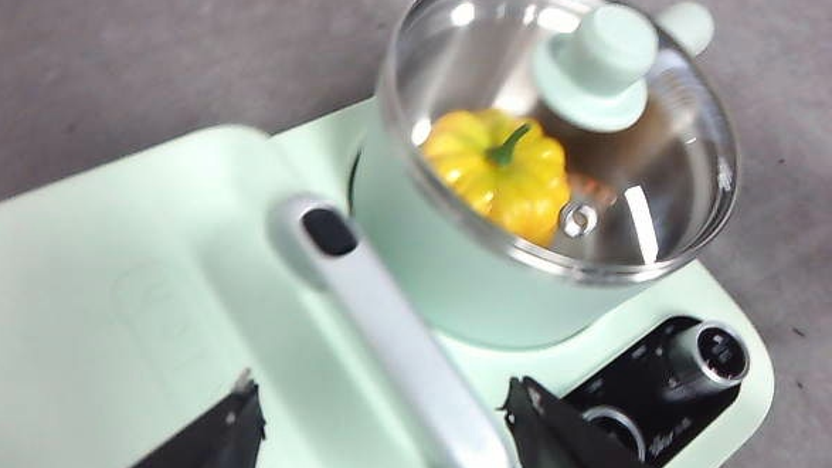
> How far does the hand need to go straight ahead to be even with the grill cover near (97, 332)? Report lengths in centimeters. Round it.
Approximately 11 cm.
> The grill cover near (97, 332), left or right of the fingertips, and how much? Report lengths in centimeters. Round it.
Looks like 11 cm left.
